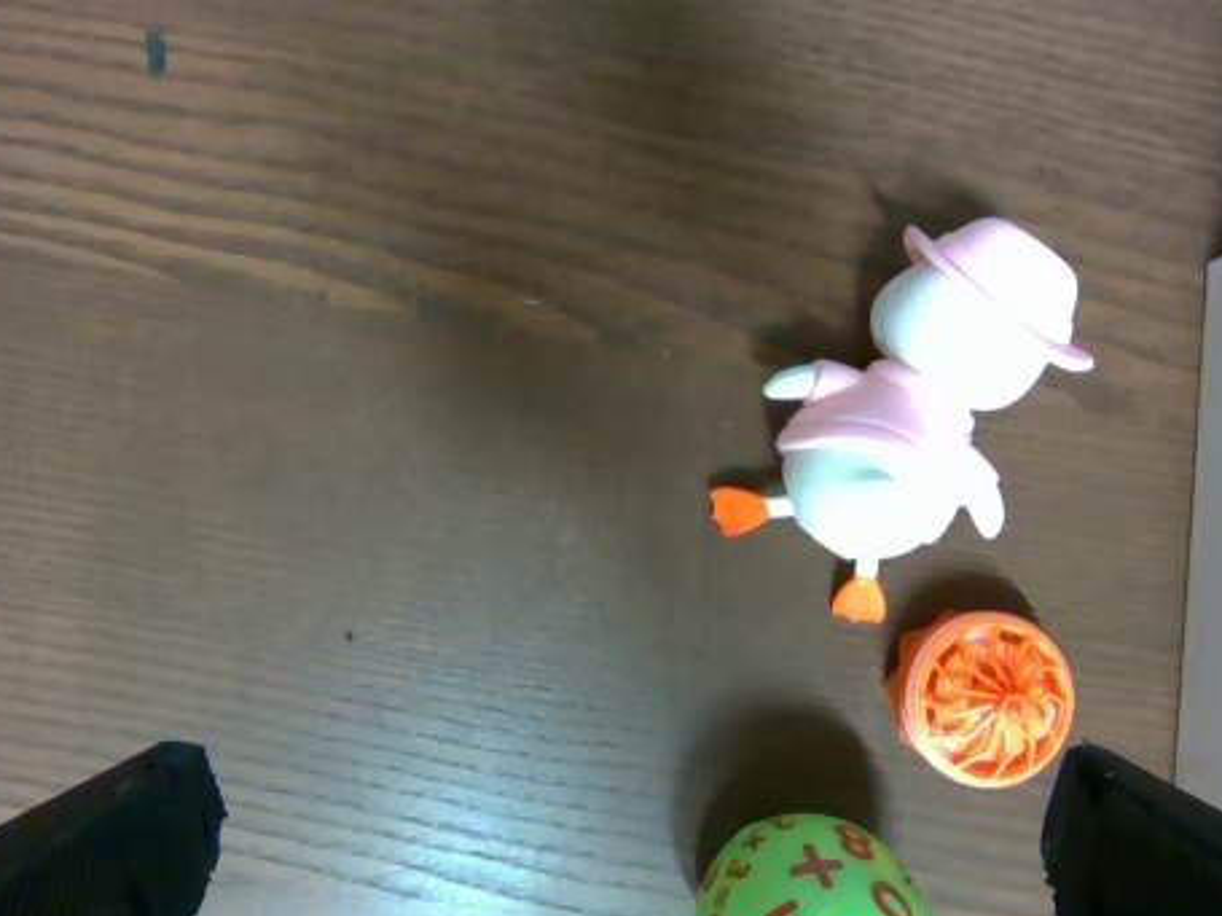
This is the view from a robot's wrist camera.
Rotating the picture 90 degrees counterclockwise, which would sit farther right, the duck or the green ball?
the green ball
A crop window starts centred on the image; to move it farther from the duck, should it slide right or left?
left
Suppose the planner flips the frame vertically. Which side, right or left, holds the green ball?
right
